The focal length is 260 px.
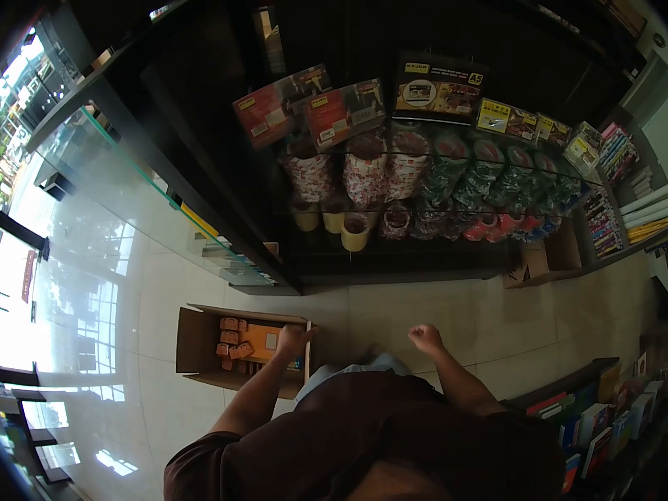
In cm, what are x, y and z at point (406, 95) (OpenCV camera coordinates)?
(16.8, -37.0, 50.9)

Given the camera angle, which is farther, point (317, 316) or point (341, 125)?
point (317, 316)

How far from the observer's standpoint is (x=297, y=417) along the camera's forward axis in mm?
265

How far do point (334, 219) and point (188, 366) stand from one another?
976 millimetres

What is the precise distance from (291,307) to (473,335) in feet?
3.62

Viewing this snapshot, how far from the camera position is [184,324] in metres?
1.01

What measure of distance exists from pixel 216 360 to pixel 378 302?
1022 mm

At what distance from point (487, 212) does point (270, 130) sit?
80.8cm

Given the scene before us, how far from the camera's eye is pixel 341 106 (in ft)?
1.56

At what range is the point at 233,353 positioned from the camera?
123.1cm

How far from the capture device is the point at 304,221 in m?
0.93

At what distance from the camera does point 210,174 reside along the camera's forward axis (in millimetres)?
478

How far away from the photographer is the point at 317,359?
142.4cm

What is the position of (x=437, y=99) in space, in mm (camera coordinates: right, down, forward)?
(250, -372, 511)

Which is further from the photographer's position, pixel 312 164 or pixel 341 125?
pixel 312 164

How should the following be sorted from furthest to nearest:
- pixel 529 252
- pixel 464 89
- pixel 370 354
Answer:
pixel 370 354 > pixel 529 252 > pixel 464 89

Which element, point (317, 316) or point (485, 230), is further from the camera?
point (317, 316)

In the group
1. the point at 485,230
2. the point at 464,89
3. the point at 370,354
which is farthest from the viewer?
the point at 370,354

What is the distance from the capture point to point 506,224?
31.42 inches

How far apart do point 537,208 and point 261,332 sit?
1400 millimetres

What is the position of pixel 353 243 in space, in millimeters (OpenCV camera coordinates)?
(67, -24, 892)

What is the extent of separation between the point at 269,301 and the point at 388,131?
119.8 cm

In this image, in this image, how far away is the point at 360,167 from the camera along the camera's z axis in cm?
54.9
